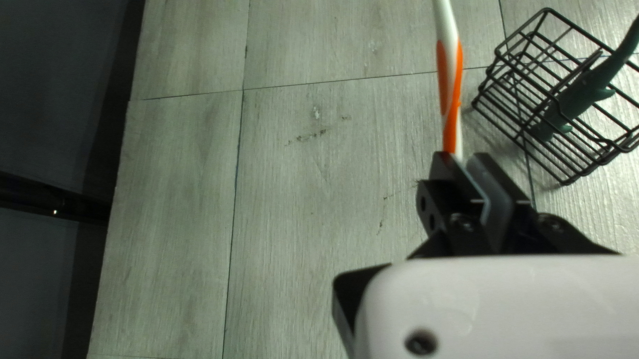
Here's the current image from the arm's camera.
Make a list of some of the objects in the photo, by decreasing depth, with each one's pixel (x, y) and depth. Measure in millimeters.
1. black wire basket: [537, 61], 340 mm
2. dark green toy: [590, 87], 280 mm

